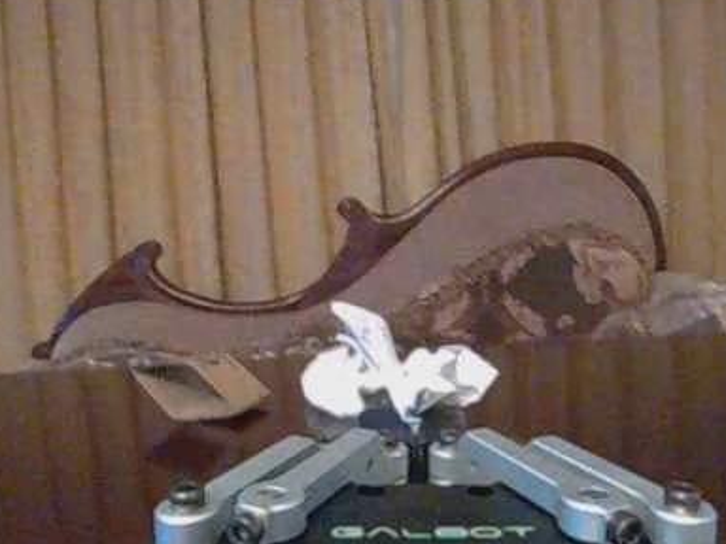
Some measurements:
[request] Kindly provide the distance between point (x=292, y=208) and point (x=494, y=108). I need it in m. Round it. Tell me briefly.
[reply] Approximately 0.7 m.
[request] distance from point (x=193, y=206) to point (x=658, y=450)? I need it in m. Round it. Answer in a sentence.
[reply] They're about 2.2 m apart.
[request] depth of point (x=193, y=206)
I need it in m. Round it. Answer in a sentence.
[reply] I'd say 2.5 m.
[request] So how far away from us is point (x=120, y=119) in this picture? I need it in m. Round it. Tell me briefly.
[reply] Looks like 2.5 m.
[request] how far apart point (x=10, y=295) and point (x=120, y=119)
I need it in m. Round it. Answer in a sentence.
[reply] They're about 0.7 m apart.
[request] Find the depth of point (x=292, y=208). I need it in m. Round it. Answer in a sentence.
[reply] It's 2.5 m away.
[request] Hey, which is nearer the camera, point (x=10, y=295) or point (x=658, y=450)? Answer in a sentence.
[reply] The closer one is point (x=658, y=450).
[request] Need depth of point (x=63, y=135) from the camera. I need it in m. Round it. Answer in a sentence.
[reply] That's 2.5 m.
